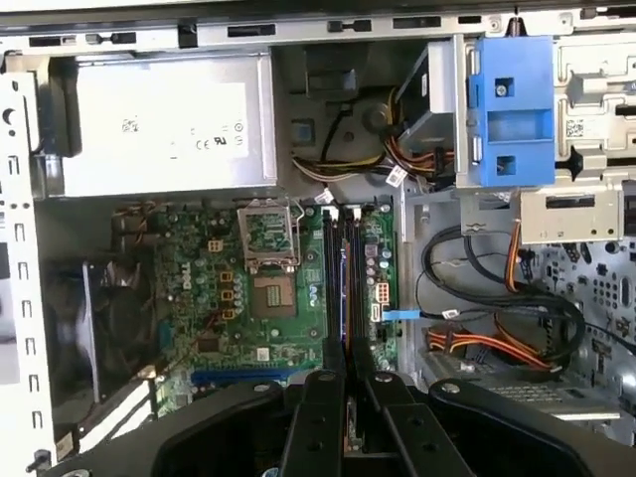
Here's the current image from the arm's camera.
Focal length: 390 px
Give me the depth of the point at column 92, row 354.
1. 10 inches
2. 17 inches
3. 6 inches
1
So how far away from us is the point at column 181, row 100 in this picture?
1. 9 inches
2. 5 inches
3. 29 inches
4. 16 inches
1
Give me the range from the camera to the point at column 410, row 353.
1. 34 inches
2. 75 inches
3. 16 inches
3
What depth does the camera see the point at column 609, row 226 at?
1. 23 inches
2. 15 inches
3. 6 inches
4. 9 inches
4
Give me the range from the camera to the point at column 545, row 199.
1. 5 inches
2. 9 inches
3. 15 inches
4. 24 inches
2
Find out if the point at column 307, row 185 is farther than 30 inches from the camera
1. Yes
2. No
2
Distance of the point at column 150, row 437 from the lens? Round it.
3 inches
